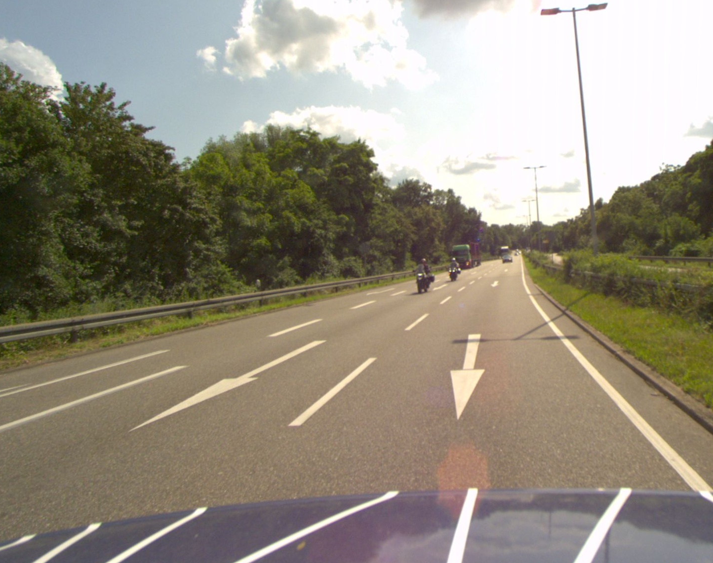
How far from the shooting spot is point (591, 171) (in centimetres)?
1440

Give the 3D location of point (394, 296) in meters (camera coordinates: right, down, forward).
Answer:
(2.12, 0.76, 22.89)

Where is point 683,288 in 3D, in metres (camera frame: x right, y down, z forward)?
(6.26, 0.16, 7.44)

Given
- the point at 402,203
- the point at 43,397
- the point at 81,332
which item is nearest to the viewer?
the point at 43,397

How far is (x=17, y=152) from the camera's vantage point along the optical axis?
14304 mm

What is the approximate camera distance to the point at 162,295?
20.2m

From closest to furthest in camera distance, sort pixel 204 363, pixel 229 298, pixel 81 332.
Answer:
1. pixel 204 363
2. pixel 81 332
3. pixel 229 298

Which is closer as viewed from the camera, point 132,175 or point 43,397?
point 43,397

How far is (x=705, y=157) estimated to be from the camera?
50053 mm

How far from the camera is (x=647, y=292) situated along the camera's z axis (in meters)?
9.07

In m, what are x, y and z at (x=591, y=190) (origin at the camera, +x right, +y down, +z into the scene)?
(8.26, -3.17, 14.32)

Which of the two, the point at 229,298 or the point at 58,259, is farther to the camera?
the point at 229,298

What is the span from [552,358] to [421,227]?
5827 centimetres

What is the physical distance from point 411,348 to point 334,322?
552 cm

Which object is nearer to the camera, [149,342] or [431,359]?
[431,359]

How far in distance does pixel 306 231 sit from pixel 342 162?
34.6 feet

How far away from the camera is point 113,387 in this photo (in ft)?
27.4

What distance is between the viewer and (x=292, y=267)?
33252 millimetres

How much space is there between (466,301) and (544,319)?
21.4 feet

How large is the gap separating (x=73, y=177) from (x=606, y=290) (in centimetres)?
1592

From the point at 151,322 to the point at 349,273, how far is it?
78.1ft

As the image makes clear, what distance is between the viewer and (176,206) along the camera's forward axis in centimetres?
2031

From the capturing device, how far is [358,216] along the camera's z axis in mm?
46633
